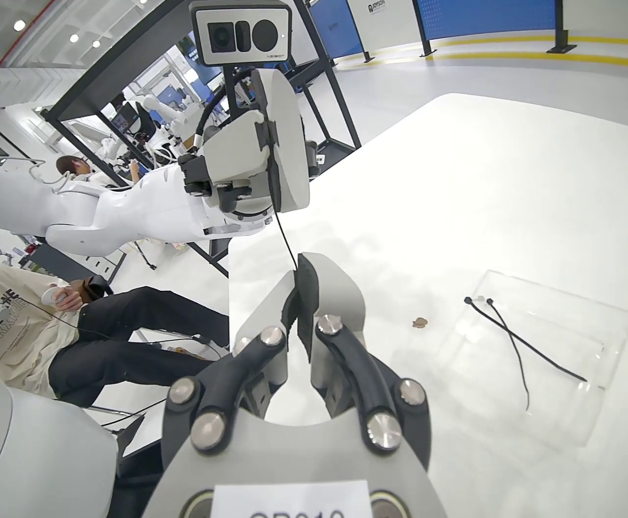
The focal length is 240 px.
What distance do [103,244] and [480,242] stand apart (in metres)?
0.550

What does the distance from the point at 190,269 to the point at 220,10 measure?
172.6cm

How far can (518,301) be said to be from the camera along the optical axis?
20.0cm

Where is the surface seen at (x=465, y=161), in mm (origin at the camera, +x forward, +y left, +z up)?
(333, -249, 145)

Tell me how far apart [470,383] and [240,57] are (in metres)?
0.310

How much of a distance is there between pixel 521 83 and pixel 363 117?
1149mm

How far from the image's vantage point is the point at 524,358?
0.175 meters

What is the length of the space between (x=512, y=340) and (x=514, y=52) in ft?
8.121

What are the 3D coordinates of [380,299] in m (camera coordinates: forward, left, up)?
(0.273, -0.094, -0.048)

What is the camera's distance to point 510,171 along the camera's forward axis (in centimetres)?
28.3

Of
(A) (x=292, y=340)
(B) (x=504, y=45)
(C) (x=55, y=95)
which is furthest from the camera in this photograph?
(C) (x=55, y=95)

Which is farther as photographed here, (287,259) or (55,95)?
(55,95)

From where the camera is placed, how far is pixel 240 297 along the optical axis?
40.7 centimetres

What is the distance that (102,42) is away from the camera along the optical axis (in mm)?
2962

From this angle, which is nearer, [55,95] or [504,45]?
[504,45]

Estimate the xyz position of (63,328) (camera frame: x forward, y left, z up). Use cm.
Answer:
(74.2, 75.0, -22.1)

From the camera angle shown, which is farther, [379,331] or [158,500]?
[379,331]

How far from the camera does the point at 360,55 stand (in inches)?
126.63

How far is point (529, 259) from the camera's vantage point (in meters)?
0.215

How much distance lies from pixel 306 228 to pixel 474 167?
27.6cm

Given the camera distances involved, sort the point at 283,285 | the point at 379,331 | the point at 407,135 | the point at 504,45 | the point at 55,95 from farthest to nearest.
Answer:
the point at 55,95 → the point at 504,45 → the point at 407,135 → the point at 379,331 → the point at 283,285

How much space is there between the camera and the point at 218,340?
3.085ft

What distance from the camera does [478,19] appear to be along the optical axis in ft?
5.302
